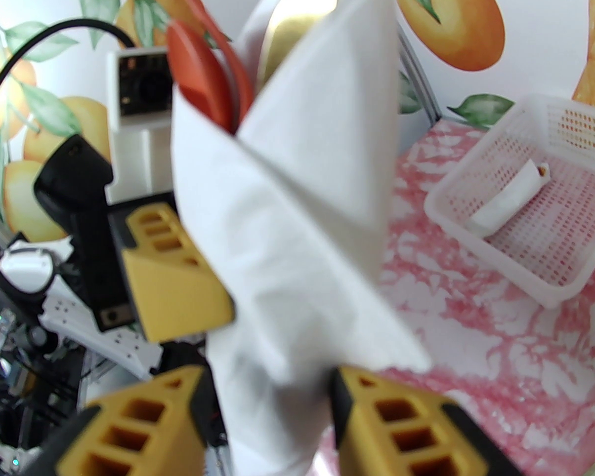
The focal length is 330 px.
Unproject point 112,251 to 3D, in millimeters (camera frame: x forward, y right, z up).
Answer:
(138, -87, -7)

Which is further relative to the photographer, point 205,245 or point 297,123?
point 205,245

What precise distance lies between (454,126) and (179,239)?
0.747 meters

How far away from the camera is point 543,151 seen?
452 mm

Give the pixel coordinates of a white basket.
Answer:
(557, 287)

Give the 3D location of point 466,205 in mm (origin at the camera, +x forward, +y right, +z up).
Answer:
(439, 252, 46)

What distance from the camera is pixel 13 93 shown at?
41.8cm

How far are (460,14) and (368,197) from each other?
0.634 metres

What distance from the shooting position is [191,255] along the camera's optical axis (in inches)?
3.88

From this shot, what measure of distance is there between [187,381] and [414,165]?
0.686 m

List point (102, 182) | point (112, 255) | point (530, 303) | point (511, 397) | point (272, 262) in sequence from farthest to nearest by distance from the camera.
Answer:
1. point (530, 303)
2. point (511, 397)
3. point (102, 182)
4. point (112, 255)
5. point (272, 262)

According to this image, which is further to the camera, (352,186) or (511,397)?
(511,397)

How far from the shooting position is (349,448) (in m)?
0.069

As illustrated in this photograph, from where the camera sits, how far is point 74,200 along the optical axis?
0.594 ft

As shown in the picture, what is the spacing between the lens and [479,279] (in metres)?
0.410

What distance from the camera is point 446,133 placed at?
0.677 metres

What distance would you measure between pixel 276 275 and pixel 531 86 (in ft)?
2.058

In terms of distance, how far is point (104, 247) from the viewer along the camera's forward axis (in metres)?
0.136
